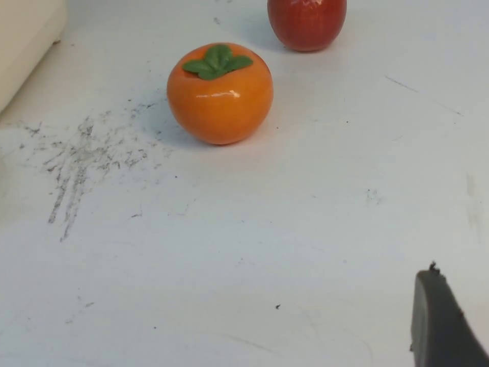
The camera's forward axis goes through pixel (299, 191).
> Measured from the camera, what are the coordinates of the orange persimmon along x right, y down, z forward? Please use cm.
(-5.7, -7.0, 33.4)
> Using the camera axes x right, y down, z forward, what are the x, y, z coordinates of the red apple in cm?
(0.7, -16.1, 44.4)
